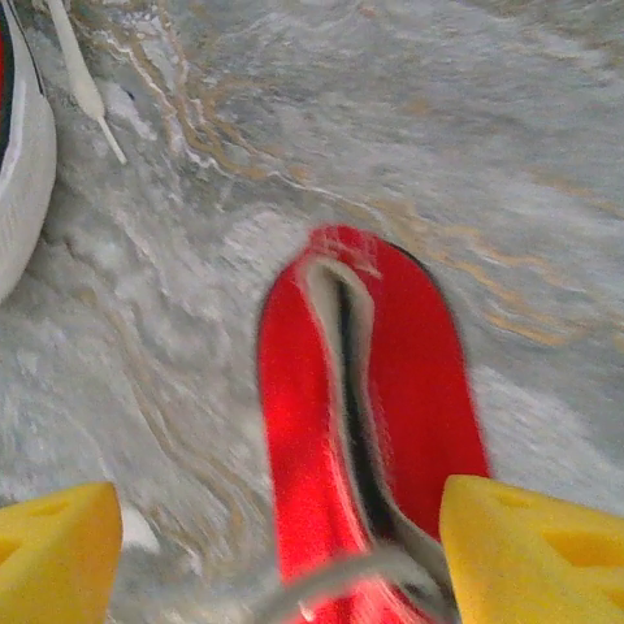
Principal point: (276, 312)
Prompt: With x right, y down, z forward as the camera axes, give the position of the red shoe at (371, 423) relative to the gripper's fingertips in m.
Response: [0.023, -0.007, 0.036]

